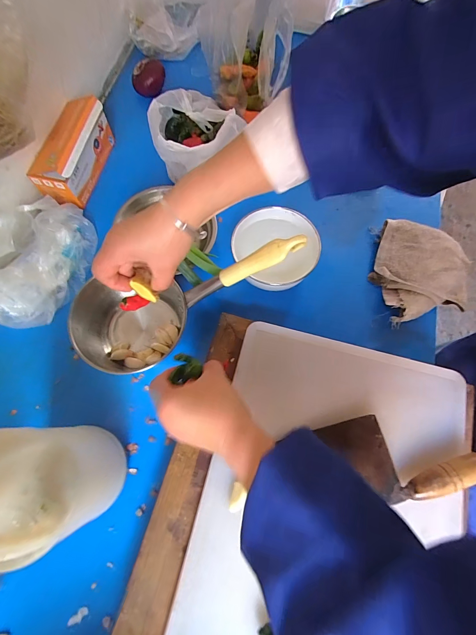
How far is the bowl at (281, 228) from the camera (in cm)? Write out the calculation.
Opposite edges: (231, 248), (321, 248)
Physical size ≈ 15.3 cm
Size in pixels = 321 − 231 = 90 px
Focal length ≈ 300 px
Distance from the camera = focal length × physical size / size in pixels = 300 × 15.3 / 90 = 51.0 cm
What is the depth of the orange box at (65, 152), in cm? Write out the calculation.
Opposite edges: (100, 101), (51, 198)
Physical size ≈ 20.2 cm
Size in pixels = √((100 − 51)² + (198 − 101)²) = 109 px
Distance from the camera = focal length × physical size / size in pixels = 300 × 20.2 / 109 = 55.6 cm
